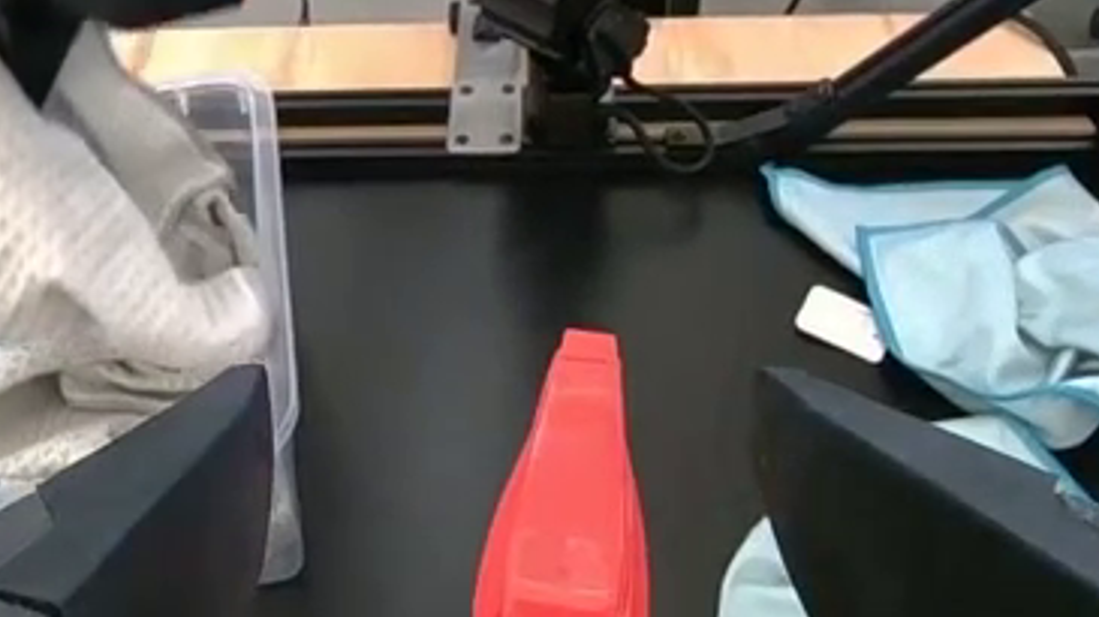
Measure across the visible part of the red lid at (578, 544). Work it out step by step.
Actual size ≈ 3.4 cm
Edges: (486, 544), (642, 544)
Size in the image = 642 − 486 = 156 px
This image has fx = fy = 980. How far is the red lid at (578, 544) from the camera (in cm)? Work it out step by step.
Depth = focal length × actual size ÷ size in the image = 980 × 3.4 ÷ 156 = 21.4 cm
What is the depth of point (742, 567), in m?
0.467
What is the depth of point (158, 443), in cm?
8.6
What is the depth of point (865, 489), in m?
0.085
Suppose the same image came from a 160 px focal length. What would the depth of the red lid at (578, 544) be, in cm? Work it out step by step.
Depth = focal length × actual size ÷ size in the image = 160 × 3.4 ÷ 156 = 3.5 cm
